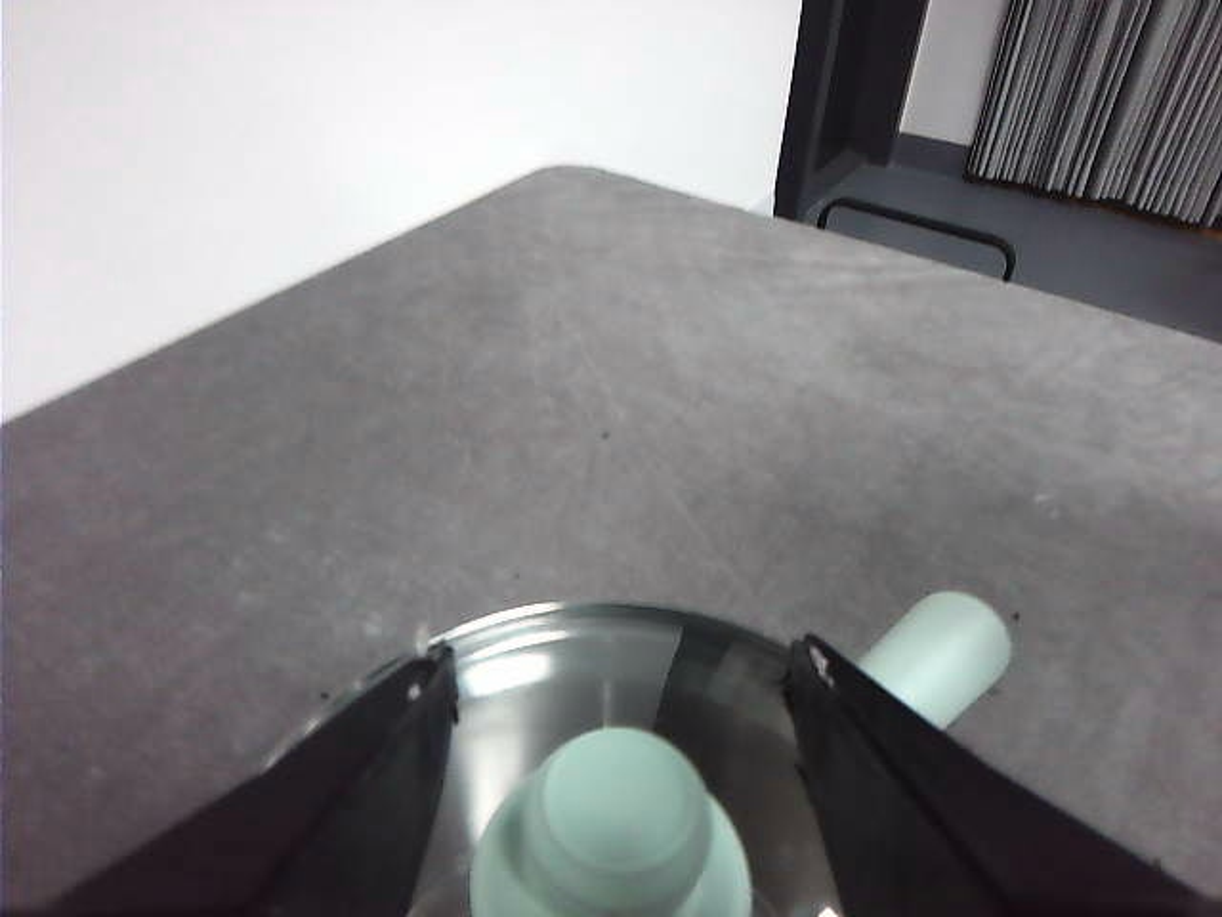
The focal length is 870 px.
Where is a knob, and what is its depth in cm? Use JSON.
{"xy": [611, 831], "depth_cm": 14.1}
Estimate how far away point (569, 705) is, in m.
0.229
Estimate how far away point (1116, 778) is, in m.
0.366
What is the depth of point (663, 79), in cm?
100.5
